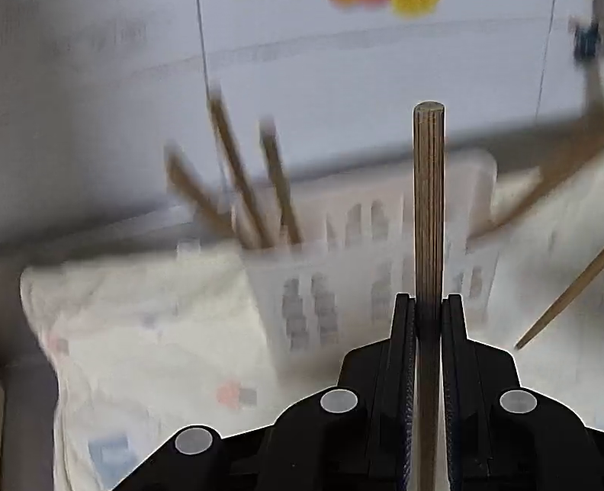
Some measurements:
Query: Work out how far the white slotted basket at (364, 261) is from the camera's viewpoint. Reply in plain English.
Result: Depth: 11.7 inches.
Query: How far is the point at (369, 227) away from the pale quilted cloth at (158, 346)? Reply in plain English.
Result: I get 8.4 inches.
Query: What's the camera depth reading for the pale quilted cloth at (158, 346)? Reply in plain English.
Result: About 15.7 inches from the camera.
